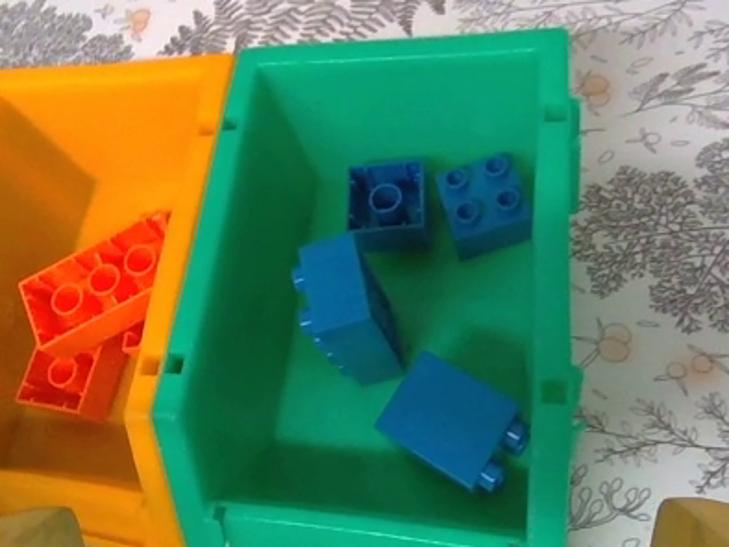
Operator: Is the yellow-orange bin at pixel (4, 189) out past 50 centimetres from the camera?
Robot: No
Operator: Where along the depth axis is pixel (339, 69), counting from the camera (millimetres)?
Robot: Approx. 257 millimetres
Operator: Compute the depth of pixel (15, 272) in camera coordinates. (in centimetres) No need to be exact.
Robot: Approx. 31 centimetres
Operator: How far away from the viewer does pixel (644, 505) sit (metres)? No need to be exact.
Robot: Approx. 0.25 metres
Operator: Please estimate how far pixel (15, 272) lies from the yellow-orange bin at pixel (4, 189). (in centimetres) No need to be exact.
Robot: Approx. 4 centimetres
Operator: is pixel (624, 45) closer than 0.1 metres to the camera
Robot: No
